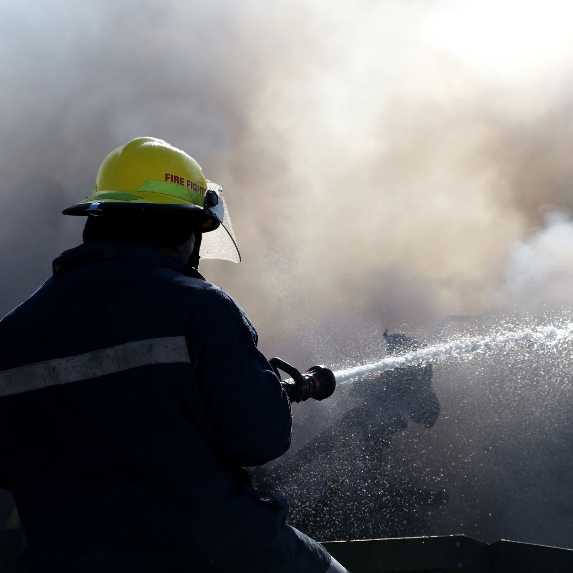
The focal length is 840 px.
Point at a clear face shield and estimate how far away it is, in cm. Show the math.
Position in the image: (222, 233)
Endpoints: (212, 181), (223, 259)
Size in pixels = sqrt((223 - 212)^2 + (259 - 181)^2) = 79 px
Physical size: about 18.7 cm
Distance = focal length * physical size / size in pixels = 840 * 18.7 / 79 = 198.8 cm
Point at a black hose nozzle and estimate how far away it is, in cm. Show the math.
Position in the image: (305, 382)
Endpoints: (274, 372), (334, 389)
Size in pixels = sqrt((334 - 274)^2 + (389 - 372)^2) = 62 px
Physical size: about 13.1 cm
Distance = focal length * physical size / size in pixels = 840 * 13.1 / 62 = 177.5 cm
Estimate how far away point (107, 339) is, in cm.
138.0
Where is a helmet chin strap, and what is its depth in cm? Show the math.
Position in the image: (196, 250)
Endpoints: (193, 267), (199, 229)
Size in pixels = sqrt((199 - 193)^2 + (267 - 229)^2) = 38 px
Physical size: about 7.5 cm
Distance = focal length * physical size / size in pixels = 840 * 7.5 / 38 = 165.8 cm
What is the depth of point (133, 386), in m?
1.370
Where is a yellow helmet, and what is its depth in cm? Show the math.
Position in the image: (160, 190)
Endpoints: (100, 165), (229, 220)
Size in pixels = sqrt((229 - 100)^2 + (220 - 165)^2) = 140 px
Physical size: about 27.3 cm
Distance = focal length * physical size / size in pixels = 840 * 27.3 / 140 = 163.8 cm
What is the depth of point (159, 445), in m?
1.367
